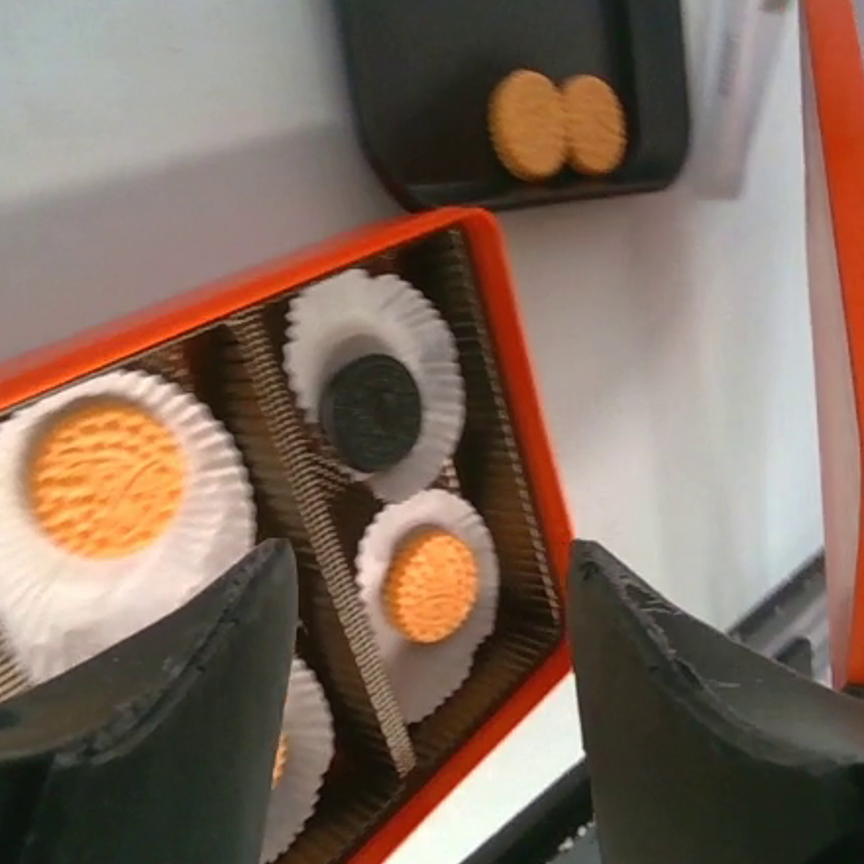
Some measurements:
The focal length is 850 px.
Input: So in this frame, is the gripper off to the left or the right of the orange cookie seen at (523,116)?
(1) right
(2) left
Output: 2
Input: With a reach of 0.1m from the fingertips, would the gripper be able to touch the black tray seen at (436,34) without moving the arm?
(1) Yes
(2) No
Output: 2
Input: If the gripper were moved 0.42m forward, would its fingertips pass beyond the orange cookie seen at (523,116)?
(1) Yes
(2) No
Output: 1
